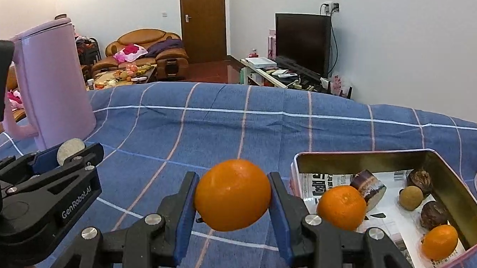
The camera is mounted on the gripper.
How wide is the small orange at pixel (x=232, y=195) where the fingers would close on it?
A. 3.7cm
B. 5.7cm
A
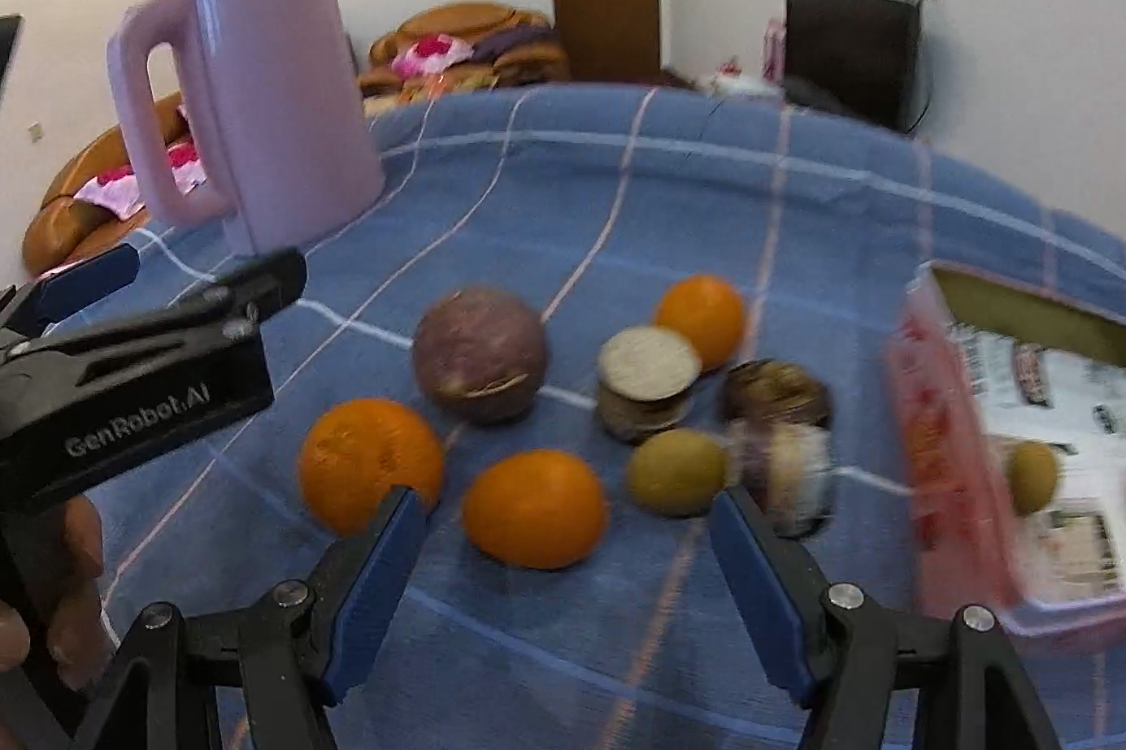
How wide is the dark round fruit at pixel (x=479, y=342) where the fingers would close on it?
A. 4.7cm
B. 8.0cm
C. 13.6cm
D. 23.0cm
A
